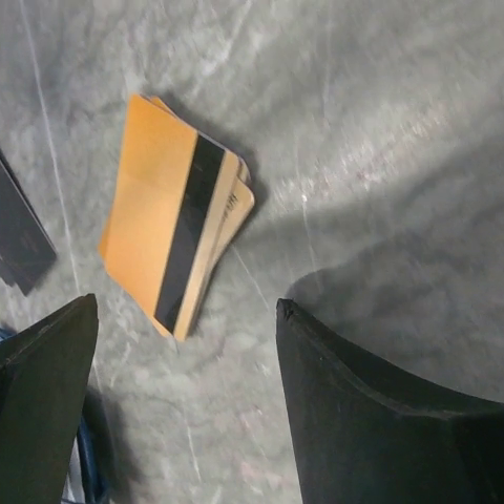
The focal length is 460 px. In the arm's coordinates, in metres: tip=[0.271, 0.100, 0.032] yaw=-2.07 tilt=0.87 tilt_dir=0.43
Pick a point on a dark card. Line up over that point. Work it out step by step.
Dark card: at (19, 247)
Spot straight below the gripper: (234, 282)
Gap right in the picture ~ -0.163 m
Gap up in the picture ~ -0.030 m (measured in the arm's xy plane; from this camera angle, the point appears above the landing spot)
Picture right, in the arm's axes = (cos(yaw), sin(yaw)) = (cos(-2.07), sin(-2.07)) = (-0.479, -0.878)
Picture up, in the arm's axes = (-sin(yaw), cos(yaw)) = (0.878, -0.479)
Move = gap right * picture right + gap up * picture up = -0.163 * (-0.479, -0.878) + (-0.030) * (0.878, -0.479) = (0.052, 0.157) m
New position = tip + move = (0.271, 0.100) + (0.052, 0.157) = (0.323, 0.257) m
Length of the move = sqrt(0.052**2 + 0.157**2) = 0.165 m
Already lined up (within 0.02 m)? 0.165 >= 0.02, so no
